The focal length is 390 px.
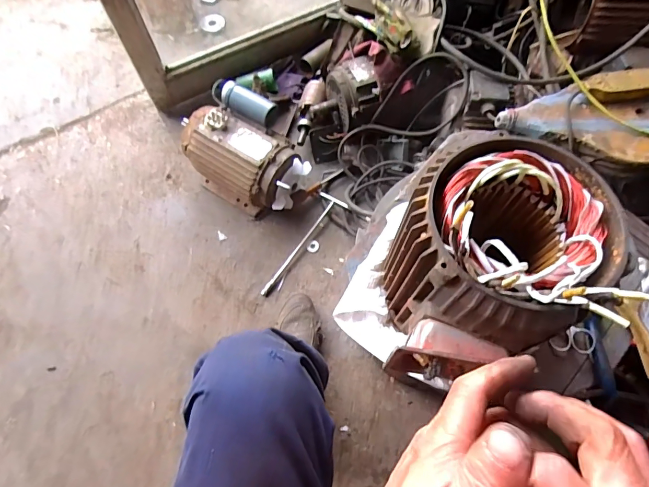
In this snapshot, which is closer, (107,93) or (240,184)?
(240,184)

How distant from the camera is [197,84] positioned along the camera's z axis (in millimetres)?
1024

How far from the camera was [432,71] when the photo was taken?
0.89m

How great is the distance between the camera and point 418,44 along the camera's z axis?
34.12 inches

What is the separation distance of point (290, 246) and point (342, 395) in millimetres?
344

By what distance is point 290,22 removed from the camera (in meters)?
1.07

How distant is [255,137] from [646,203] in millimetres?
886

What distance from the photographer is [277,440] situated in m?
0.33

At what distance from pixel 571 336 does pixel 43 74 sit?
4.491 feet

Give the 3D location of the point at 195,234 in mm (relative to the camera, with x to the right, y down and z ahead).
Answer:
(-307, -20, 931)

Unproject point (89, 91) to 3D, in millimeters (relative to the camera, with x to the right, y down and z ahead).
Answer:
(-642, -416, 1072)

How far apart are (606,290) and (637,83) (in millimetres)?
747

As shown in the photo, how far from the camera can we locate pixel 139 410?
786 mm

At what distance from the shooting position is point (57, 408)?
78.8 centimetres

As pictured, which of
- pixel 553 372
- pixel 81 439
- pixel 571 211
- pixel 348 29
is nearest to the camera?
pixel 571 211

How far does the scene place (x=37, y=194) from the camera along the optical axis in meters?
0.96

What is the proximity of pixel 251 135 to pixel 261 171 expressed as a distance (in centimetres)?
8.7

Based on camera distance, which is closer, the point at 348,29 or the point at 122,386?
the point at 122,386

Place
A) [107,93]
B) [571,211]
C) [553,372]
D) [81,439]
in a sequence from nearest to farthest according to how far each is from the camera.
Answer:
[571,211] → [553,372] → [81,439] → [107,93]

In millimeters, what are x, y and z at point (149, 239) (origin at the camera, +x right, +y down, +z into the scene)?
(-414, -9, 928)

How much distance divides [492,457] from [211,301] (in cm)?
77.5

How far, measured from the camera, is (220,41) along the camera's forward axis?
3.495 ft

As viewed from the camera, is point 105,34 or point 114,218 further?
point 105,34
